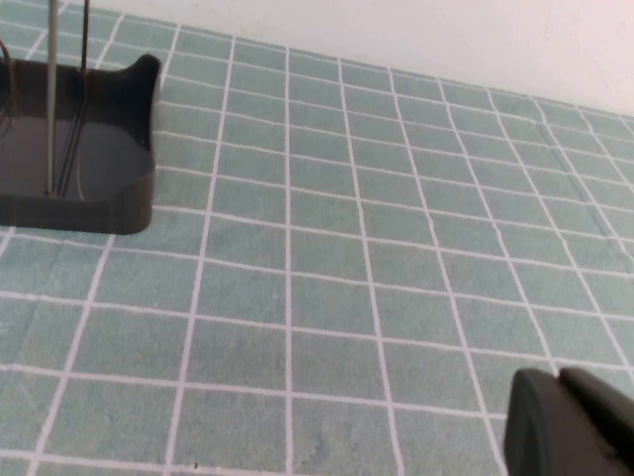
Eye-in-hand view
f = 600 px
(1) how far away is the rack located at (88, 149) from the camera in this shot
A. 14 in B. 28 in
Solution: A
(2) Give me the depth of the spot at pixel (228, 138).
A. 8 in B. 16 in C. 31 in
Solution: B
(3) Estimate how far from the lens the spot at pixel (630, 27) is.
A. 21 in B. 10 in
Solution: A
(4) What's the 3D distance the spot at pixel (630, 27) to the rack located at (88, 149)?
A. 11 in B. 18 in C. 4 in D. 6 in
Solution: B
